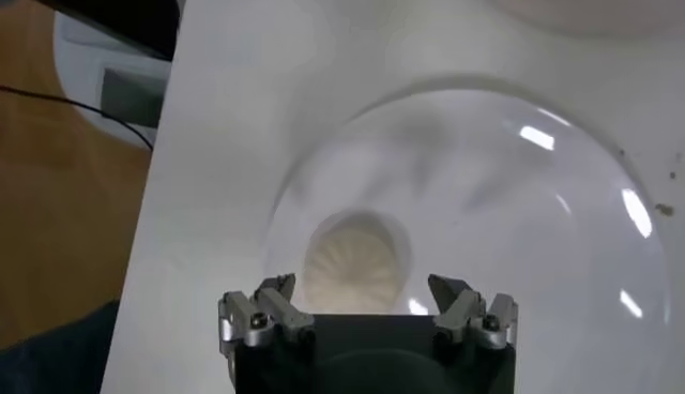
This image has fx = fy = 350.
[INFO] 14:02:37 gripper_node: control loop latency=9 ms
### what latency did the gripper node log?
The gripper node logged a control loop latency of 9 ms.

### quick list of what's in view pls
gripper jaws, white plate, pale round bun-like item, white table, black cable, brown floor

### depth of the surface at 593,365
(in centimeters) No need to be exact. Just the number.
29

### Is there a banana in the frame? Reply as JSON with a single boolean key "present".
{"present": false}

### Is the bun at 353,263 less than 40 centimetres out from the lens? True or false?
true

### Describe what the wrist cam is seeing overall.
A black and silver gripper is over a shiny white plate on a white table, with a round, pale, bun-like item on the plate near the jaws. To the left, past the table edge, there's a brown floor, a black cable and some dark and white objects.

